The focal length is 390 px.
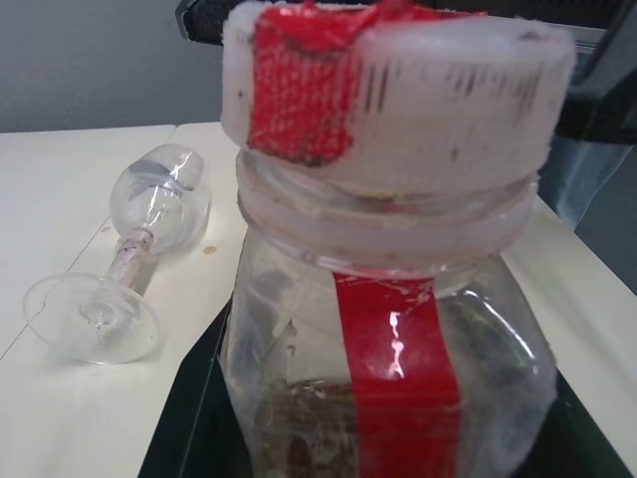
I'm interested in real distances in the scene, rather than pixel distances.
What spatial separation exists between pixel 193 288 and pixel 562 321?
0.794ft

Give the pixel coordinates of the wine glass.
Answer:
(125, 274)

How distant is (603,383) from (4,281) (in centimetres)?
40.3

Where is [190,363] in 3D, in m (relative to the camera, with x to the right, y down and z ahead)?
(-0.022, 0.021, 0.067)

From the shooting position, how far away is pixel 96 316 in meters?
0.23

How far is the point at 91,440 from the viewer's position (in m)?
0.20

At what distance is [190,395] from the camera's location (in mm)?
62

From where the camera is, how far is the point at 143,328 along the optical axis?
0.800ft

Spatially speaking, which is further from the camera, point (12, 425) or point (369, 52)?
point (12, 425)

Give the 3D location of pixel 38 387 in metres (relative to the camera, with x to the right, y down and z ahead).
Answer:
(-0.159, 0.084, 0.219)

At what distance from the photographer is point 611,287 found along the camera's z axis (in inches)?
10.33

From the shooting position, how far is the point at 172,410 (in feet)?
0.20

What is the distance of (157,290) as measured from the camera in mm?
277

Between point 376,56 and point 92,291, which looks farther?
point 92,291

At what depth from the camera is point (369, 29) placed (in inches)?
3.34

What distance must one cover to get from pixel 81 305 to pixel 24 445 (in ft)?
0.24

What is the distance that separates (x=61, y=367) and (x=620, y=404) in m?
0.31

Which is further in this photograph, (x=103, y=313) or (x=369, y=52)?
(x=103, y=313)
